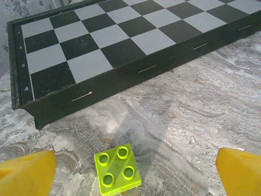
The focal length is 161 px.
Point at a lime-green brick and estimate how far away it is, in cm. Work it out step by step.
Pixel: (118, 170)
Edge pixels: (97, 177), (136, 163)
Size in pixels = √((136 - 97)² + (177 - 163)²) = 41 px
Physical size ≈ 3.2 cm
Depth = focal length × physical size / size in pixels = 161 × 3.2 / 41 = 12.6 cm
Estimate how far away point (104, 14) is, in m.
0.241
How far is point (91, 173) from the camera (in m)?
0.143
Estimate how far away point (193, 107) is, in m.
0.178
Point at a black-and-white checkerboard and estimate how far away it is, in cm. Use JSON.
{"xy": [122, 36], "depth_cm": 20.1}
